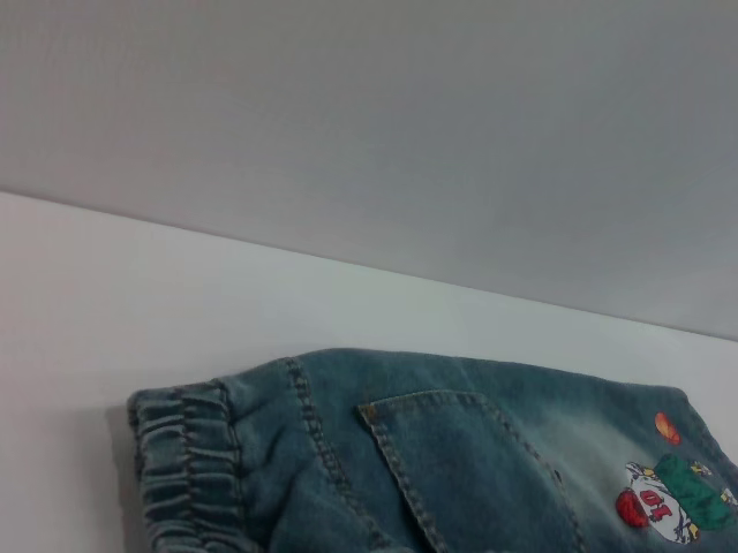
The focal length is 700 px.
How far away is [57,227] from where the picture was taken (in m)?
0.358

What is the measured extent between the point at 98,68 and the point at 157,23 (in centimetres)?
3.4

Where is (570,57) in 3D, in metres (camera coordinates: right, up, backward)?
(0.110, 0.118, -0.376)

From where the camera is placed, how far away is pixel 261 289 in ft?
1.349

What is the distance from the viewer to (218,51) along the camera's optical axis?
32.0 centimetres

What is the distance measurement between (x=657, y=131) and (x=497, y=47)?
0.492 ft

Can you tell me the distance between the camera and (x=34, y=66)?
303 mm

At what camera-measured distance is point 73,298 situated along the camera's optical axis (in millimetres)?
335

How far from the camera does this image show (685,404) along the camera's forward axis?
1.985 feet

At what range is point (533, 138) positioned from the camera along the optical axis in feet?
1.379

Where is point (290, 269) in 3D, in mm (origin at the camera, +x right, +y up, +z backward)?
(-45, 6, -439)

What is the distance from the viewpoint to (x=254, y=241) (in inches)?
16.78

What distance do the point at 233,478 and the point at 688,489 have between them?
0.358m

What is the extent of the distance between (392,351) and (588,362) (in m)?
0.224

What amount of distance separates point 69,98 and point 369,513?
0.760 feet

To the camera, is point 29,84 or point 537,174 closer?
point 29,84

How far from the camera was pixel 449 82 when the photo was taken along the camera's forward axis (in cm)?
36.7

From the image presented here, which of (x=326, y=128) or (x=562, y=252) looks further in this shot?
(x=562, y=252)

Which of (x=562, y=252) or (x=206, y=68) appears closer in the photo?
(x=206, y=68)

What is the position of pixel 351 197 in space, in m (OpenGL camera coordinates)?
(-0.007, 0.048, -0.419)

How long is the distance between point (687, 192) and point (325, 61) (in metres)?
0.313
